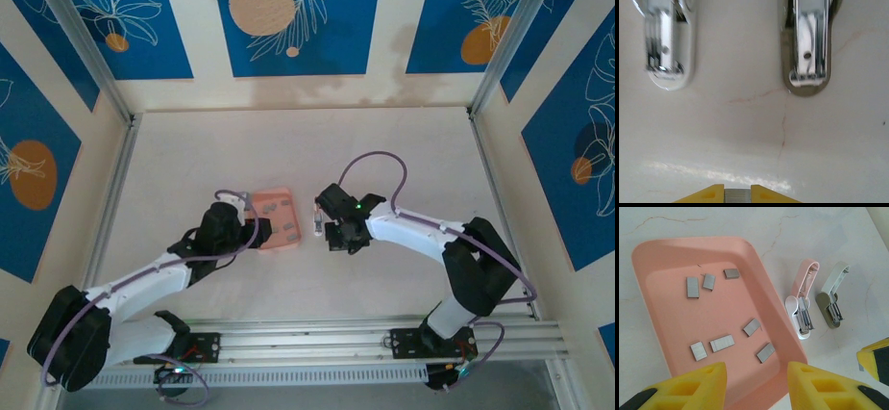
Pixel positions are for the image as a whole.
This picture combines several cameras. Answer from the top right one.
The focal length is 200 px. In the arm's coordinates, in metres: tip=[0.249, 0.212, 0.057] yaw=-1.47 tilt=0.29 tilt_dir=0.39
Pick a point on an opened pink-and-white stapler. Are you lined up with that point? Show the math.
Opened pink-and-white stapler: at (668, 47)
Where the gripper would land: (738, 195)
Offset right in the picture ≈ -0.040 m
Offset up in the picture ≈ 0.069 m
Picture right, in the arm's axes = (cos(yaw), sin(yaw)) = (cos(-1.47), sin(-1.47)) = (0.101, -0.995)
Picture up, in the arm's axes = (-sin(yaw), cos(yaw)) = (0.995, 0.101)
Move = offset right × picture right + offset up × picture up = -0.040 × (0.101, -0.995) + 0.069 × (0.995, 0.101) = (0.065, 0.047) m
New position = tip + move = (0.249, 0.212) + (0.065, 0.047) = (0.314, 0.259) m
Distance to move = √(0.065² + 0.047²) = 0.080 m
Lined up (within 0.02 m)? 0.080 ≥ 0.02, so no
